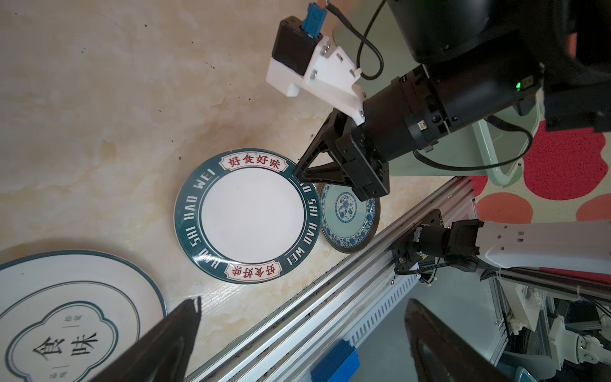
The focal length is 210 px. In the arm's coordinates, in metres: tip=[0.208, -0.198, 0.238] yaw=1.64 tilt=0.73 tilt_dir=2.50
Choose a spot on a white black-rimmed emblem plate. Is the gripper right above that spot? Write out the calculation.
White black-rimmed emblem plate: at (247, 215)
Spot straight below the gripper: (219, 239)
Gap right in the image: about 0.034 m
Gap up in the image: about 0.027 m
Image right, in the arm's axes = (cos(yaw), sin(yaw)) = (cos(1.64), sin(1.64)) = (-0.069, 0.998)
Image up, in the arm's axes = (-sin(yaw), cos(yaw)) = (-0.998, -0.069)
Move = gap right * image right + gap up * image up = 0.034 * (-0.069, 0.998) + 0.027 * (-0.998, -0.069) = (-0.029, 0.032) m
Goal = tip + move = (0.208, -0.198) + (-0.029, 0.032) = (0.179, -0.166) m
Length of the move = sqrt((-0.029)^2 + 0.032^2) = 0.043 m
Lined up (within 0.02 m)? 0.043 >= 0.02, so no
